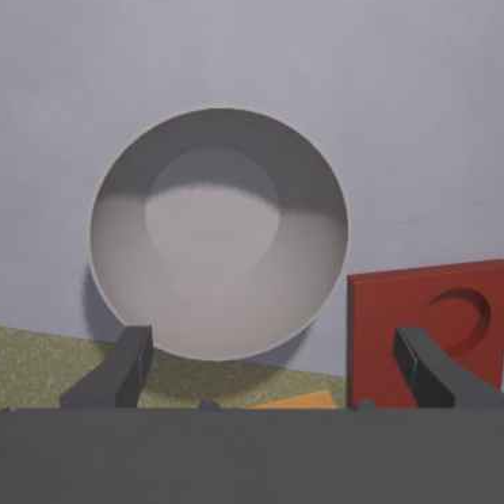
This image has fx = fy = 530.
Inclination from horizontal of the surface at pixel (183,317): 66 degrees
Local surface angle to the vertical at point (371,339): 90 degrees
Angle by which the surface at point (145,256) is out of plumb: 33 degrees
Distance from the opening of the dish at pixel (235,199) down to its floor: 5.7 cm
